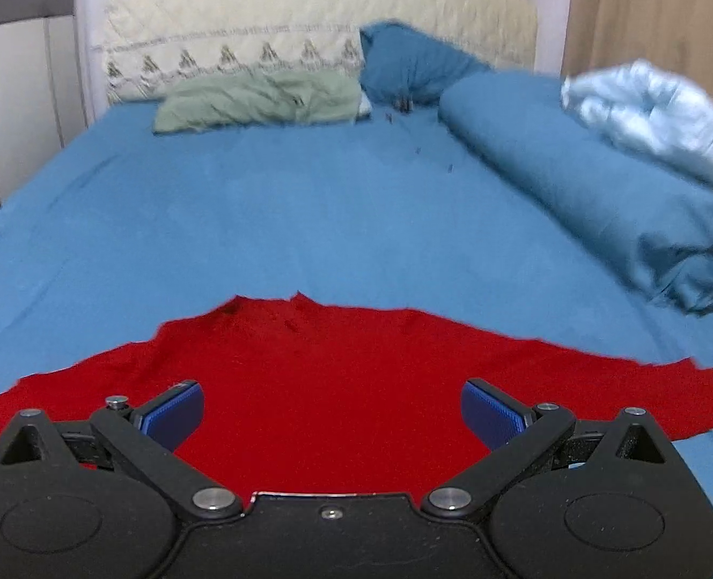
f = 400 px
What's the z-distance of the headboard at pixel [250, 27] from the camera?
=> Roughly 1.219 m.
Distance from camera to the blue bedsheet at pixel [283, 221] minus distance to the red sweater at pixel [327, 382]: what is it?
=> Roughly 0.242 m.
Okay, how far behind the surface at [413, 404] does the surface at [337, 331] sit?
=> Roughly 0.070 m.
From the camera, how far is the surface at [232, 329]?
=> Roughly 0.423 m.
